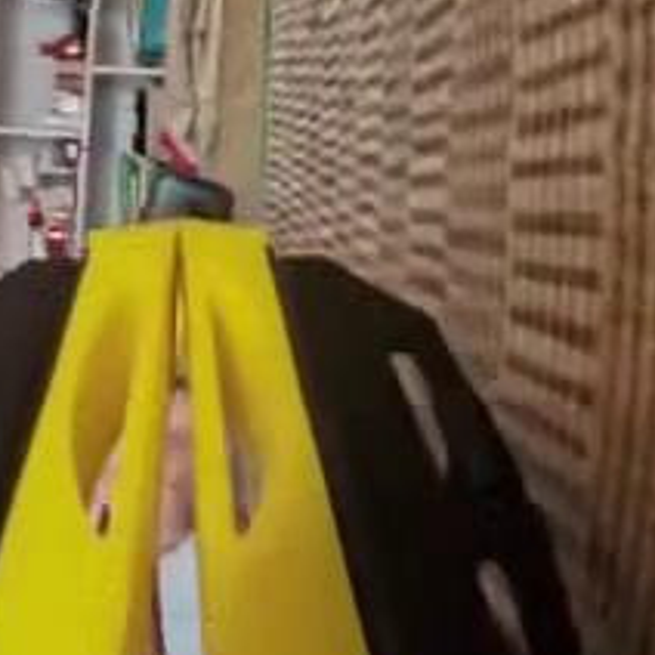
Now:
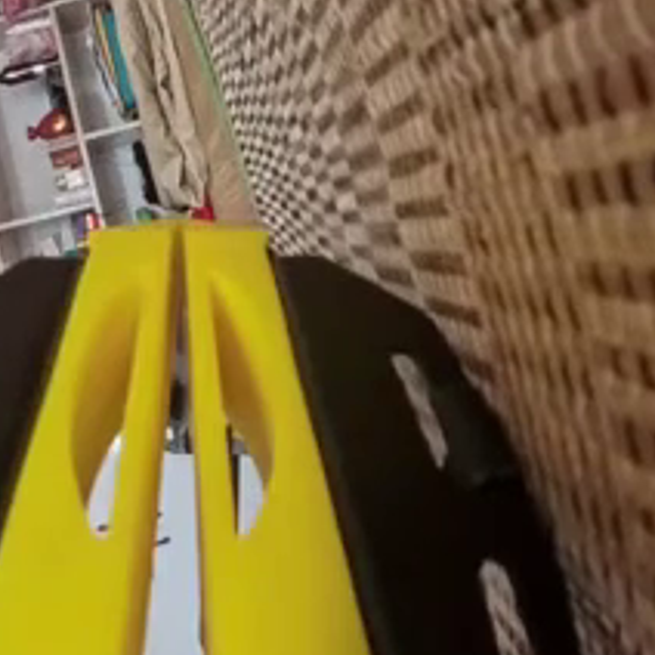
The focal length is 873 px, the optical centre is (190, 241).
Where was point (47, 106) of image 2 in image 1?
[66, 28]
